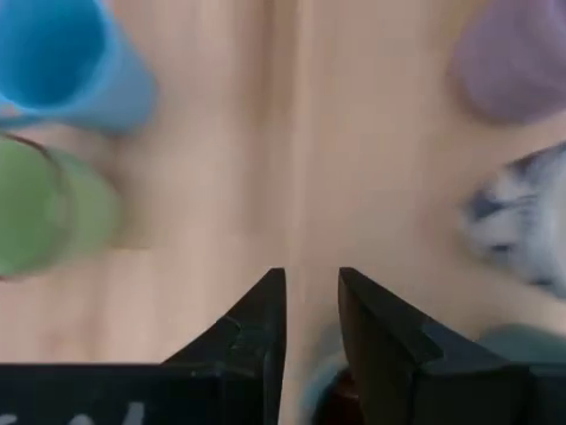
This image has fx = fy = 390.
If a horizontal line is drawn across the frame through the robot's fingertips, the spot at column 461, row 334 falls below it.
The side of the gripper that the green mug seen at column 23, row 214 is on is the left.
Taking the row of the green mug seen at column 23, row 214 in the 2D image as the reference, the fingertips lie below it.
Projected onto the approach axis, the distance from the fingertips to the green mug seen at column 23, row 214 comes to 154 millimeters.
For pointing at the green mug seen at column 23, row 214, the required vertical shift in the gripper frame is down.
